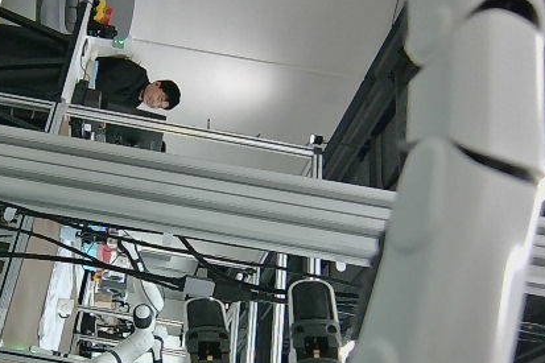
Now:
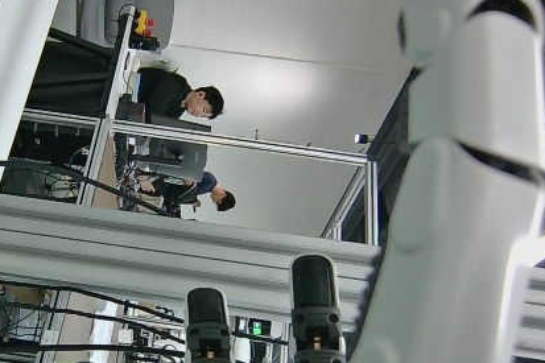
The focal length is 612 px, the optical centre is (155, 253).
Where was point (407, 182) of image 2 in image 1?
on the gripper
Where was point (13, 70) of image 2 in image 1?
out of view
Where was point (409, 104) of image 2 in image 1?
on the gripper
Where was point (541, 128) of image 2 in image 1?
on the gripper
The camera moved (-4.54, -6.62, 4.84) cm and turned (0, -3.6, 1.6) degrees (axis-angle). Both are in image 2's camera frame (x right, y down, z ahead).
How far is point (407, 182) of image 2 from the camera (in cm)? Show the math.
In image 1: it moves with the camera, so can't triangulate
Depth by eye ≈ 9.7 cm
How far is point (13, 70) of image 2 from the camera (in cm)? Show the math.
In image 1: out of view, so can't triangulate
Depth by eye ≈ 124.3 cm
